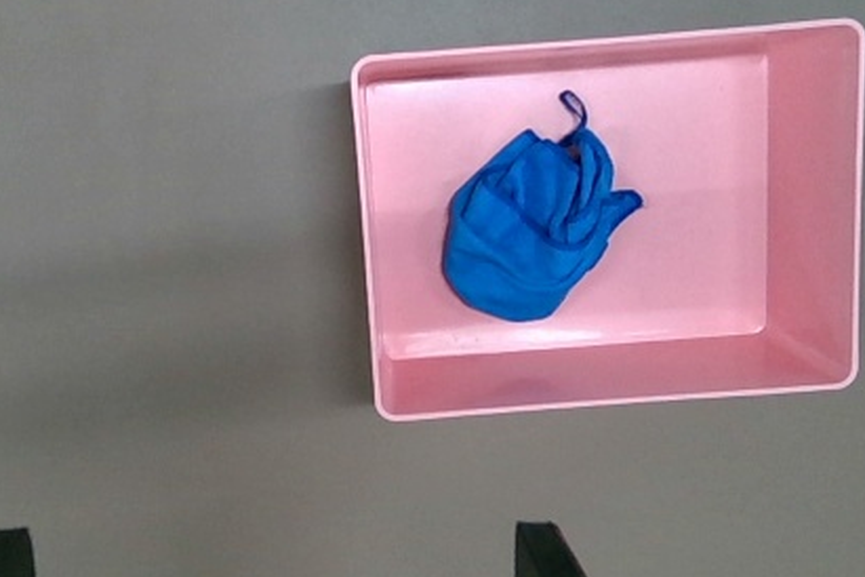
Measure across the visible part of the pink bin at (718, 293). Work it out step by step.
True size: about 33.5 cm
Edge pixels: (365, 239), (858, 202)
Size in the image = sqrt((858 - 365)^2 + (239 - 202)^2) = 494 px
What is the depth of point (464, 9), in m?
0.602
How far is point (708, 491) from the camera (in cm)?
65.8
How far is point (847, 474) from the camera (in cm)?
65.3
